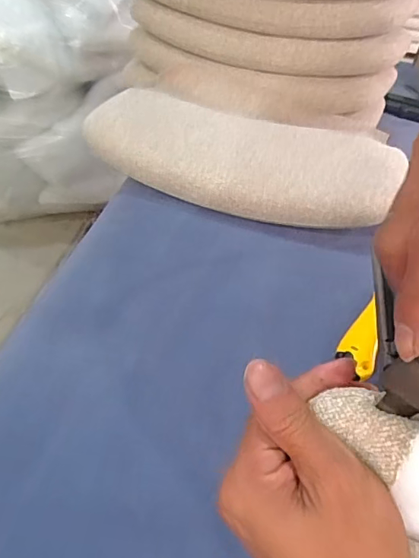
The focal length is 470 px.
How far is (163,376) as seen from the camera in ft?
1.46

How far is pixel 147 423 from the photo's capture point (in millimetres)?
404

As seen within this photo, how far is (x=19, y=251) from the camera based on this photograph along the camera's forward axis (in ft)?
5.37

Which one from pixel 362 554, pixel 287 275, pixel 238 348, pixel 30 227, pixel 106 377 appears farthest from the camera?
pixel 30 227

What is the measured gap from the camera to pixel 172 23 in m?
0.75

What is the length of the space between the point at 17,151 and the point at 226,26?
92.6 cm

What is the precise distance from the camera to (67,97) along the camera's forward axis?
4.376ft

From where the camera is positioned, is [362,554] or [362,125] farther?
[362,125]

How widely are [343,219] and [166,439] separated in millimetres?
331

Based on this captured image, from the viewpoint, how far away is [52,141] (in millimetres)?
1405

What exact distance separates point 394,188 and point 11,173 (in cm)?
126.4

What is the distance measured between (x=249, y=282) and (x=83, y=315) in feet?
0.62

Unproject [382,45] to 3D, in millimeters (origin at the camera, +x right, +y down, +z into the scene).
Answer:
(243, -329, 664)

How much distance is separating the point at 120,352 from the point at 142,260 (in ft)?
0.46

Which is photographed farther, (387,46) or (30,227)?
(30,227)

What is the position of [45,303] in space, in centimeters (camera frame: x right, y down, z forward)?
(-16.8, 2.5, 48.4)

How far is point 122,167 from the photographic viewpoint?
0.65 m

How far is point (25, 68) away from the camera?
1.24m

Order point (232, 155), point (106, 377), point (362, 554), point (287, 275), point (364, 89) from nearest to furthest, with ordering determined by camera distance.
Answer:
point (362, 554), point (106, 377), point (287, 275), point (232, 155), point (364, 89)

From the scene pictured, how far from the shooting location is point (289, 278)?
1.807 feet

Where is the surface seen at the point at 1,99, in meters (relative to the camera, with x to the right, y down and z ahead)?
(-0.574, -0.497, 1.304)

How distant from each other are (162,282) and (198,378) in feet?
0.45

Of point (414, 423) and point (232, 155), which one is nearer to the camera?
point (414, 423)
